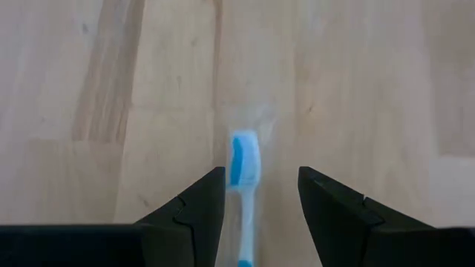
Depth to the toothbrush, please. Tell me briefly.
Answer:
Depth: 12.7 centimeters.
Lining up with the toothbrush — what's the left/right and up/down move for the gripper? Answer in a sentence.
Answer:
Slide 0.6 centimeters to the left and 0.1 centimeters up.
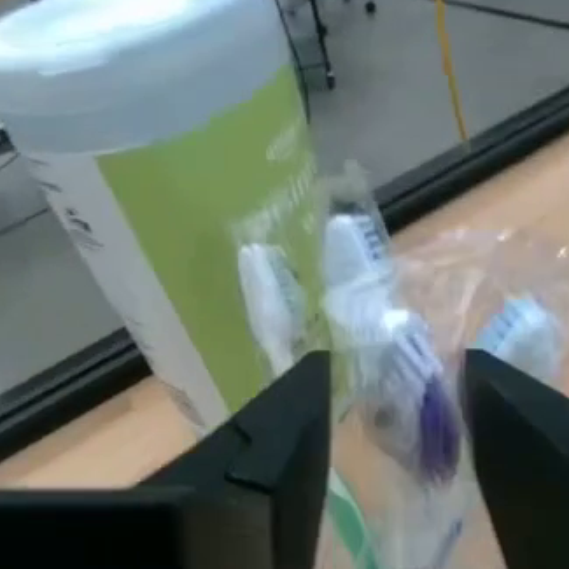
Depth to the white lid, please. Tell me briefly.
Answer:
Depth: 16.5 centimeters.
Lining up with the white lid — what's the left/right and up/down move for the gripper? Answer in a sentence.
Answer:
Slide 6.4 centimeters to the left and 6.3 centimeters up.
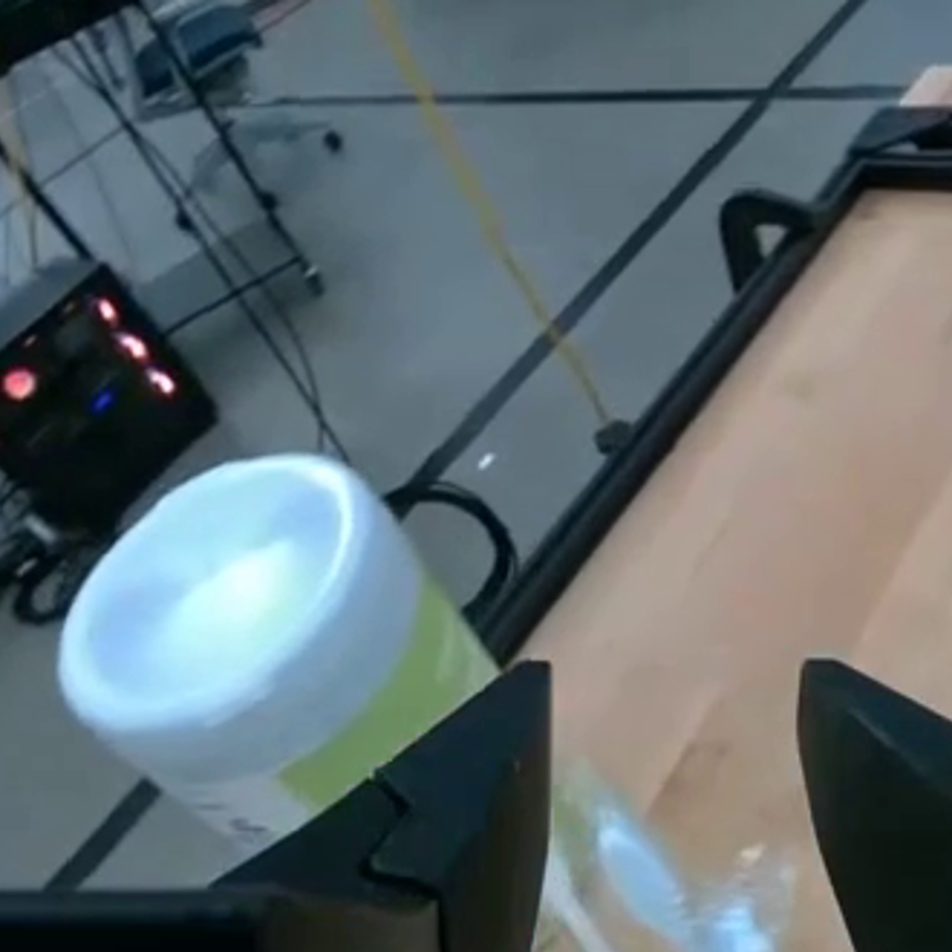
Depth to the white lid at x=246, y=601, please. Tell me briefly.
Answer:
Depth: 26.3 centimeters.
